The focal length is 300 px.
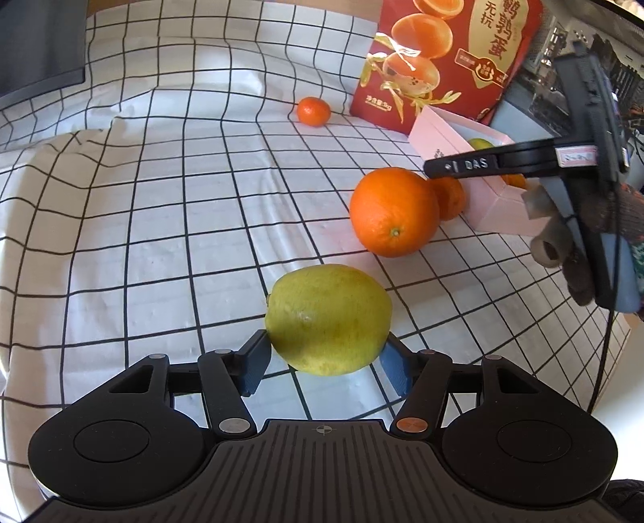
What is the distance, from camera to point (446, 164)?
0.628 ft

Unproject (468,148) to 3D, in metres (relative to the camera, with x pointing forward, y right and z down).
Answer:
(0.301, 0.170, -0.136)

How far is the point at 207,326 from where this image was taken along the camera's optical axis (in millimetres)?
169

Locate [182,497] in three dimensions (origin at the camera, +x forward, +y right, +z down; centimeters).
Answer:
(3.7, -2.4, 4.0)

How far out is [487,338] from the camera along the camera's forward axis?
0.694 feet

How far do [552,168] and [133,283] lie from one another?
275mm

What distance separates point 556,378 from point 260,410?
255mm

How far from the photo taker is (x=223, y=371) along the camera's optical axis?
85 mm

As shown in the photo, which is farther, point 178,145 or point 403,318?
point 178,145

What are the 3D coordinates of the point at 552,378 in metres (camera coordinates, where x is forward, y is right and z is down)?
(0.198, 0.208, 0.102)

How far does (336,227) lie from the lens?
9.89 inches

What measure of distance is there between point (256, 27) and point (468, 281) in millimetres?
418

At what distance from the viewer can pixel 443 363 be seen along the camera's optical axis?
0.292 ft

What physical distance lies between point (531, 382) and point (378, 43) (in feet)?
1.475

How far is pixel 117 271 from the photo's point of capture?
0.568 ft

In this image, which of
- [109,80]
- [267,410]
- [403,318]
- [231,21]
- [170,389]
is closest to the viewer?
[170,389]

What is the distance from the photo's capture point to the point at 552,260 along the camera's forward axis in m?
0.169

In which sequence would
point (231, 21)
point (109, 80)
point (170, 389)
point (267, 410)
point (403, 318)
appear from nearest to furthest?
point (170, 389), point (267, 410), point (403, 318), point (109, 80), point (231, 21)

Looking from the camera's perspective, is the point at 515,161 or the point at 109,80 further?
the point at 109,80

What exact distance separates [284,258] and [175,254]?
0.260 ft

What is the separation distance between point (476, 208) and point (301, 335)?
0.268m

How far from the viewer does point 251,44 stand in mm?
328

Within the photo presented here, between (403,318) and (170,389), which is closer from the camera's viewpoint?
(170,389)
